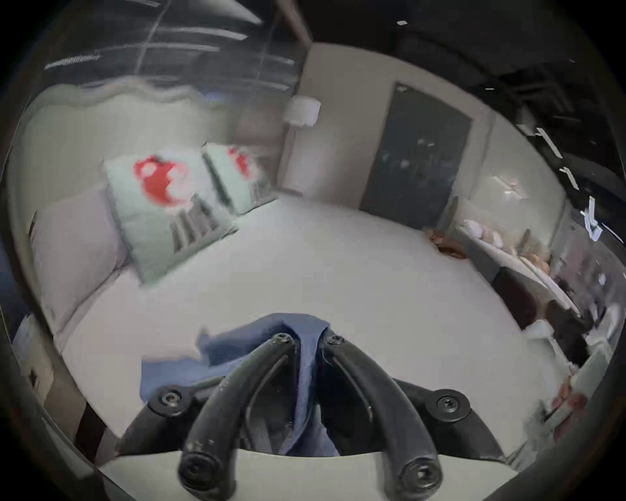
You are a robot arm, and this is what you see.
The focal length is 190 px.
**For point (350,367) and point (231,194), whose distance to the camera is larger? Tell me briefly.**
Point (231,194), it's more distant.

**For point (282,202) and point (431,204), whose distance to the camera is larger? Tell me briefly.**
Point (431,204), it's more distant.

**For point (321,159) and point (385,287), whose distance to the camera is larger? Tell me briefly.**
Point (321,159), it's more distant.

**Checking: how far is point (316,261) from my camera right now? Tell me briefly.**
It's about 60.8 cm away.

